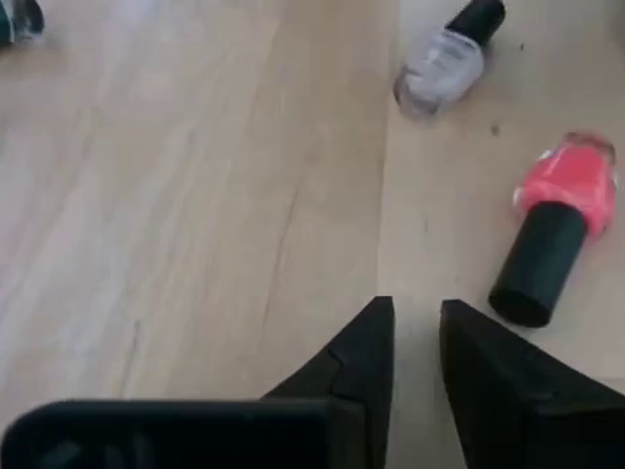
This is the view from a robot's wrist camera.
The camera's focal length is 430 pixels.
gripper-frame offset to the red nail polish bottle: 4.0 cm right, 2.6 cm up, 1.6 cm forward.
